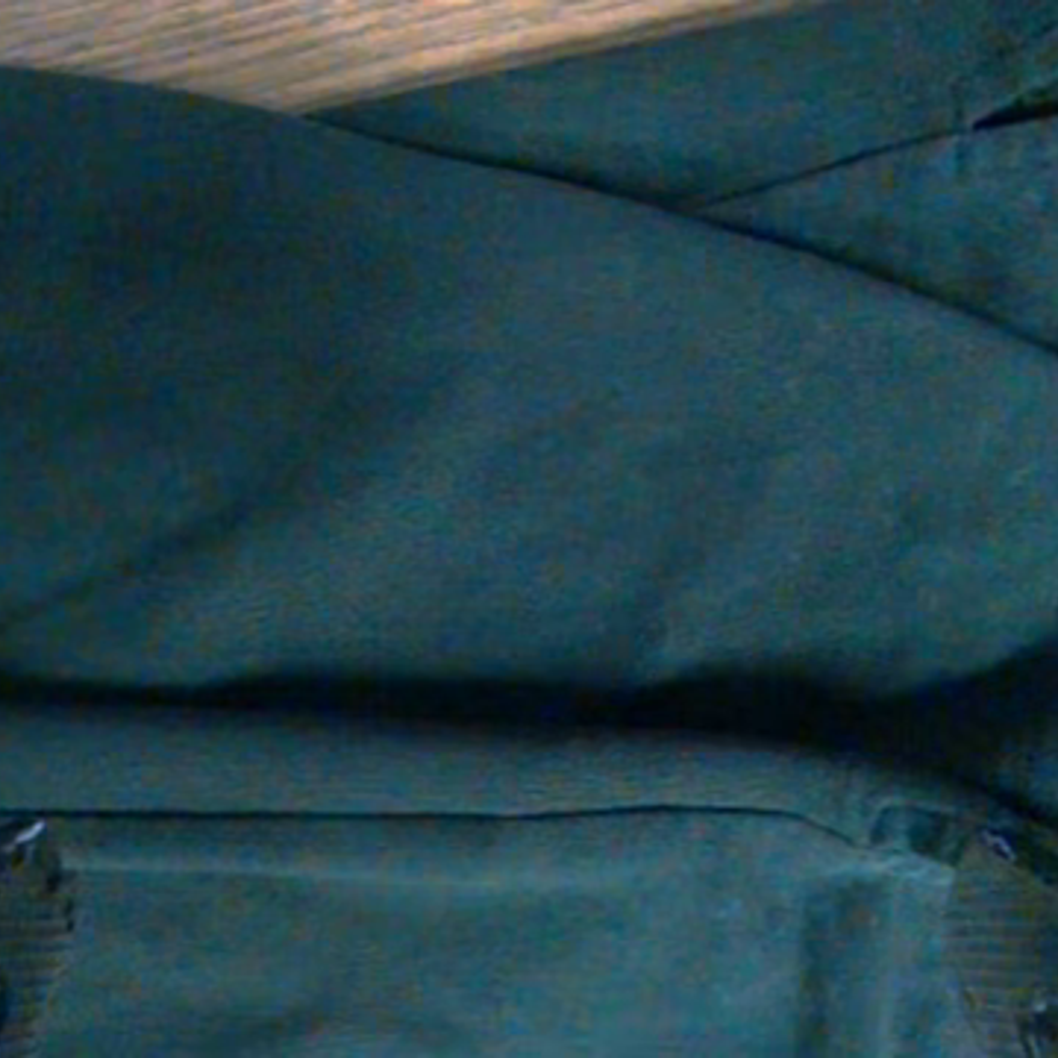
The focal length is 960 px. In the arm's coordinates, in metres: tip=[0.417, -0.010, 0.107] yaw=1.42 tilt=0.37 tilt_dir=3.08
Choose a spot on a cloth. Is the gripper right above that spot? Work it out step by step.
Cloth: pixel (586, 401)
Where the gripper would land: (528, 654)
Error right in the image ≈ 0.012 m
Error up in the image ≈ 0.054 m
Image right, in the arm's axes = (cos(yaw), sin(yaw)) = (cos(1.42), sin(1.42)) = (0.150, 0.989)
Image up, in the arm's axes = (-sin(yaw), cos(yaw)) = (-0.989, 0.150)
Move = error right · image right + error up · image up = 0.012 · (0.150, 0.989) + 0.054 · (-0.989, 0.150) = (-0.052, 0.020) m
Target = tip + move = (0.417, -0.010) + (-0.052, 0.020) = (0.365, 0.010) m
Length of the move = √((-0.052)² + 0.020²) = 0.056 m
Lined up (within 0.02 m)? 0.056 ≥ 0.02, so no
